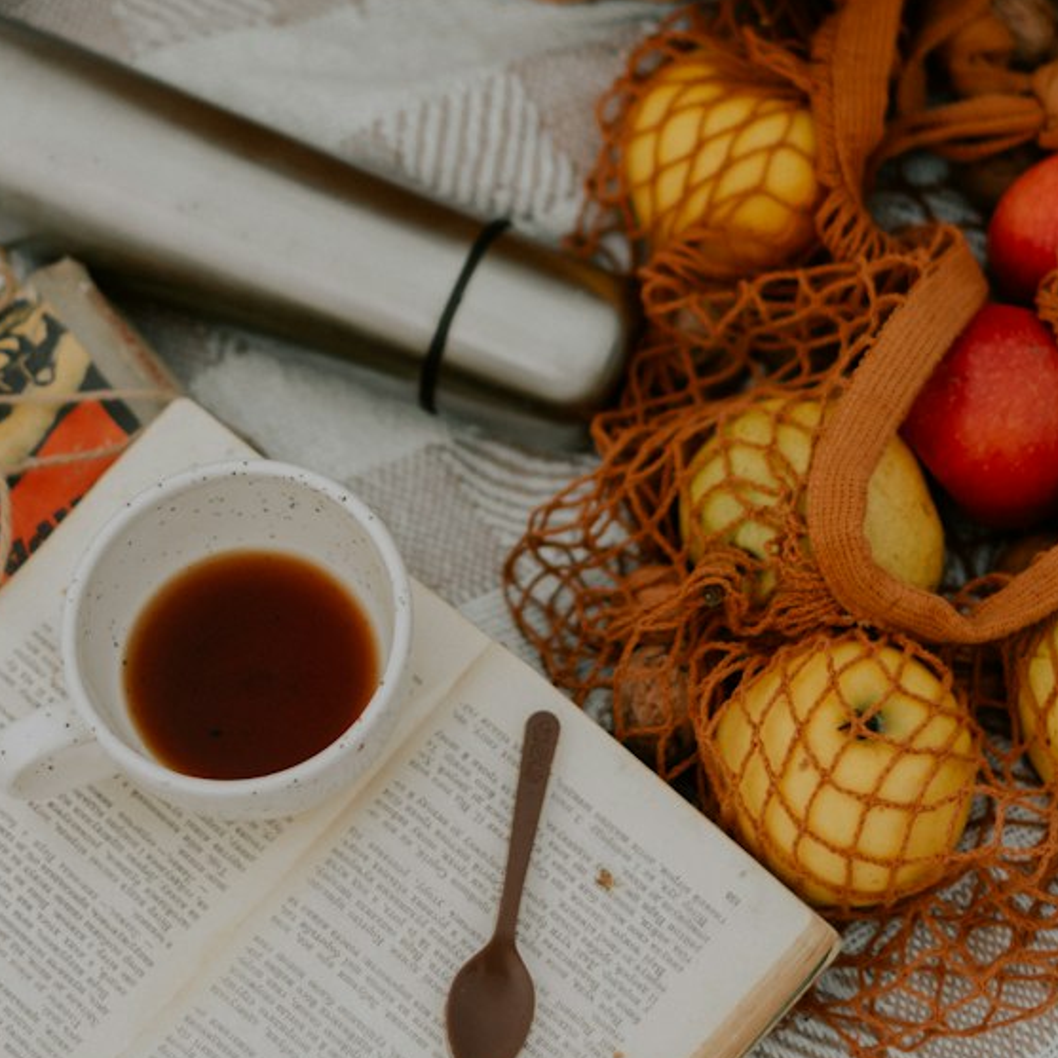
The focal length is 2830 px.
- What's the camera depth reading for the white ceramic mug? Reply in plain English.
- Estimated at 762mm.
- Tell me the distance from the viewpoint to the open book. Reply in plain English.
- Its depth is about 756mm.
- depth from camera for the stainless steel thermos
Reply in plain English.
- That's 834mm.
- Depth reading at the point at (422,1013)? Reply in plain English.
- Roughly 754mm.
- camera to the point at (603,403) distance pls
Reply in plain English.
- Its depth is about 838mm.
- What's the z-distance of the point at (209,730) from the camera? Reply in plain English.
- The point at (209,730) sits about 751mm away.
